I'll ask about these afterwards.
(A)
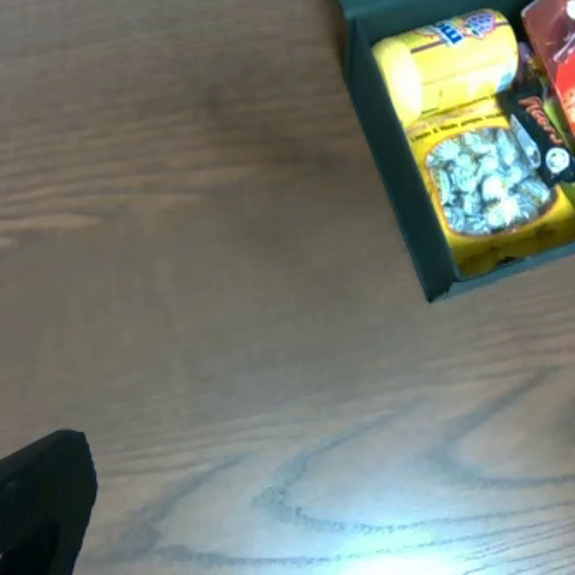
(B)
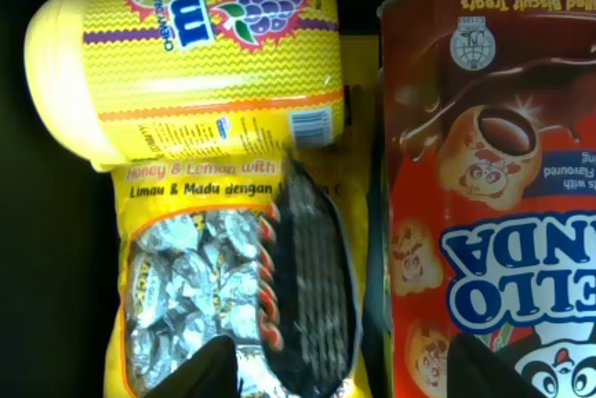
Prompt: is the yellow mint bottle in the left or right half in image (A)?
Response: right

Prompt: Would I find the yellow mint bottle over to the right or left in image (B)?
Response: left

